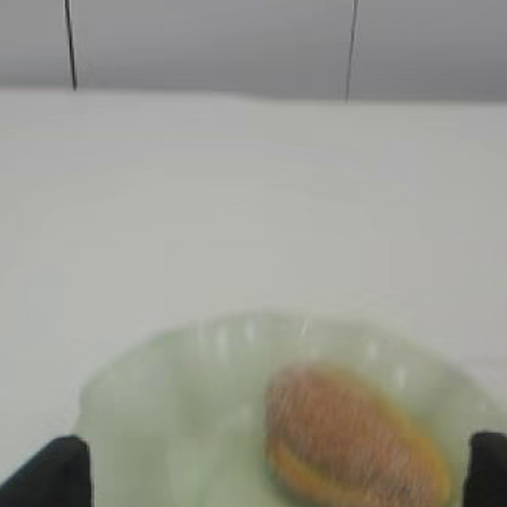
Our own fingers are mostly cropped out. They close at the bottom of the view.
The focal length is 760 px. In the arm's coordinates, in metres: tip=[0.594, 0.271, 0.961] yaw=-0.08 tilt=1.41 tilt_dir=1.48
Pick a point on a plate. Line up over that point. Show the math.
Plate: at (172, 484)
Where the gripper would land: below the picture
Error right in the picture ≈ -0.035 m
Error up in the picture ≈ 0.199 m
Picture right, in the arm's axes = (cos(yaw), sin(yaw)) = (cos(-0.08), sin(-0.08)) = (0.997, -0.080)
Picture up, in the arm's axes = (-sin(yaw), cos(yaw)) = (0.080, 0.997)
Move = error right · picture right + error up · picture up = -0.035 · (0.997, -0.080) + 0.199 · (0.080, 0.997) = (-0.019, 0.201) m
New position = tip + move = (0.594, 0.271) + (-0.019, 0.201) = (0.575, 0.472) m
Distance to move = √((-0.019)² + 0.201²) = 0.202 m
Lined up already (within 0.02 m)? 0.202 ≥ 0.02, so no
